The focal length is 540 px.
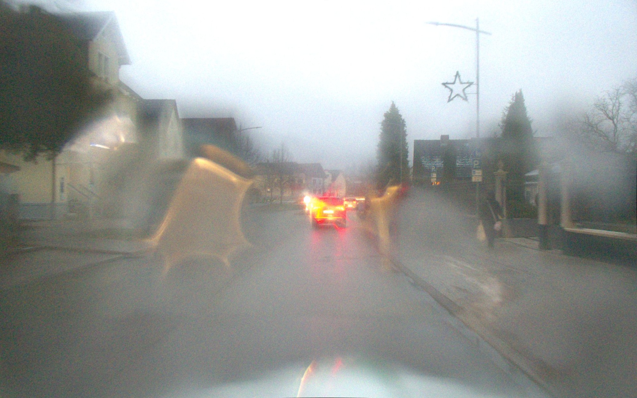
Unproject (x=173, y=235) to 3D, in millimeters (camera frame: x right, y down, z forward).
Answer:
(-6258, 1586, 22267)

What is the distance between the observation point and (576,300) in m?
7.74

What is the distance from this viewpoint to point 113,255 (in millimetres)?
15733

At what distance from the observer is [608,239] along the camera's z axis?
11.9 m

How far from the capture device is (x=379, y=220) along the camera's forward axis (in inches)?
1044

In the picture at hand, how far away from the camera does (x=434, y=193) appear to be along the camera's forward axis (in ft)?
104

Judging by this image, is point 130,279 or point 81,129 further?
point 81,129

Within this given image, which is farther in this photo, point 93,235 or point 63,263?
point 93,235

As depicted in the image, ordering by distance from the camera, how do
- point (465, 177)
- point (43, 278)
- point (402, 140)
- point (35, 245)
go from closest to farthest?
point (43, 278) < point (35, 245) < point (465, 177) < point (402, 140)

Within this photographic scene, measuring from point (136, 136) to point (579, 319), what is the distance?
39580 mm

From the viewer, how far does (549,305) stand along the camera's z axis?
7.40 meters

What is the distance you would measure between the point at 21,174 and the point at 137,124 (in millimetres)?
12767

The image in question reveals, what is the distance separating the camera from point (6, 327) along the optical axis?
6.61 m

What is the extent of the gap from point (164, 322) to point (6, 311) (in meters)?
2.66

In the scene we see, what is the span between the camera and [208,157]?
211 ft

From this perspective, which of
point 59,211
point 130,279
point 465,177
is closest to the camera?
point 130,279

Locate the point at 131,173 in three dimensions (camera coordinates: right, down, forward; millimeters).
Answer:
(-14595, -1629, 40740)

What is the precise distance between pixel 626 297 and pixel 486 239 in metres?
9.09

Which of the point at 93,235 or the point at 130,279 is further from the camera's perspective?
the point at 93,235

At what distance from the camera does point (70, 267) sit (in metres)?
12.6

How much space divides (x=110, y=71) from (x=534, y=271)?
3386 cm

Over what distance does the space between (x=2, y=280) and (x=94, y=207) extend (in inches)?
869

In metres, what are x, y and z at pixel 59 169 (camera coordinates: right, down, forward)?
(-14.78, -1.40, 30.00)
